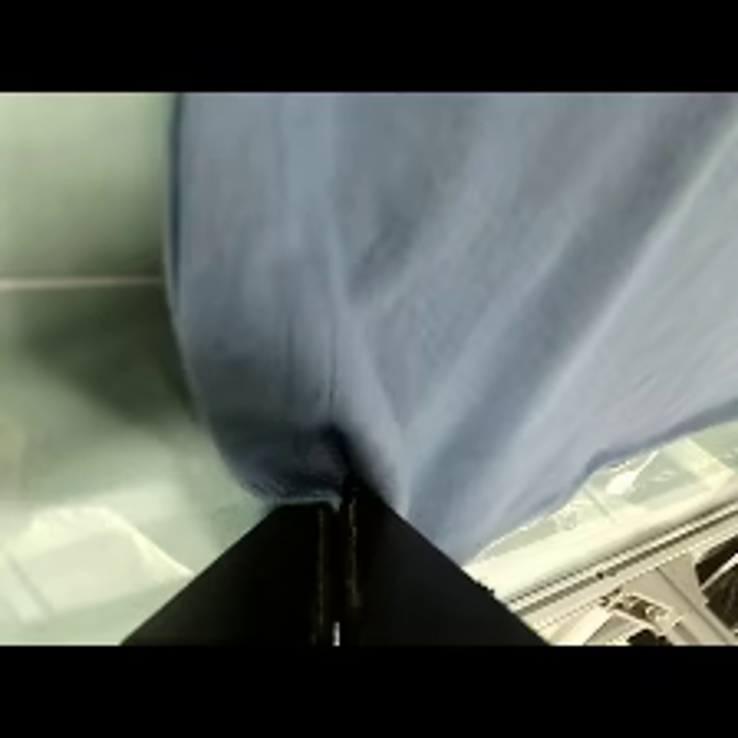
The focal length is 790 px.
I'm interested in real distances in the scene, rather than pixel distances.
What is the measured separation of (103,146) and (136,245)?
0.050 ft

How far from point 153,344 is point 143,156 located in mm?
31

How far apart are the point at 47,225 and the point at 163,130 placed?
1.8cm

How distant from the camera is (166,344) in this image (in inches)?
4.63

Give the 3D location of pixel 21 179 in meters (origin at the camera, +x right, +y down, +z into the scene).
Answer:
(-0.036, -0.023, 0.088)

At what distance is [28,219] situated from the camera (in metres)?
0.09

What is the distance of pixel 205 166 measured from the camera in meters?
0.10

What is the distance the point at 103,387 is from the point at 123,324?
0.040 feet

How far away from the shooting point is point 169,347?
11.8 cm

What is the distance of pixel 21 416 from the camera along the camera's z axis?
0.373 feet

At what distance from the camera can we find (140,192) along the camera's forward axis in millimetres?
97

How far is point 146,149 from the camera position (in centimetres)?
9.3

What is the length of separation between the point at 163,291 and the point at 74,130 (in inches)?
1.11

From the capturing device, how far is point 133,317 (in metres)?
0.11

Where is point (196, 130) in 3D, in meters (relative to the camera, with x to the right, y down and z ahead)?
(-0.017, -0.029, 0.092)

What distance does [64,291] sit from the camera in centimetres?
10.2

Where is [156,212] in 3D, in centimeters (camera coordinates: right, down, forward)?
(-2.4, -2.1, 10.0)
